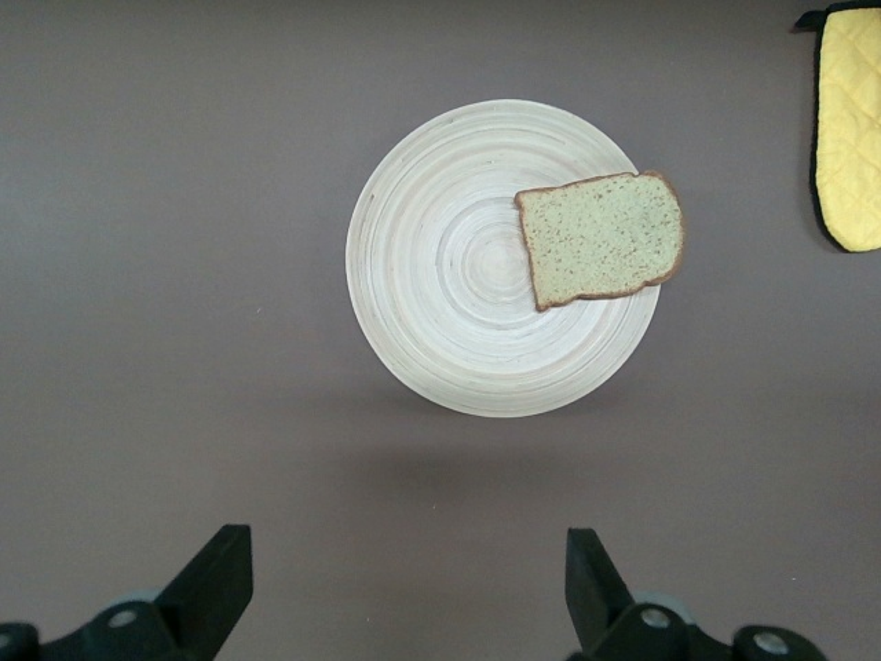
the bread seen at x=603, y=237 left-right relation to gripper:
right
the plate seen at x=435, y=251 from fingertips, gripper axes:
right by 0.1 centimetres, up by 11.4 centimetres and forward by 38.0 centimetres
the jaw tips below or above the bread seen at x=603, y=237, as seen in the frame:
below
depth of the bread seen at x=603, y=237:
50.0 centimetres
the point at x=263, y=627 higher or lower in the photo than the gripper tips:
lower
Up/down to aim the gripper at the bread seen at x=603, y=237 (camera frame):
up
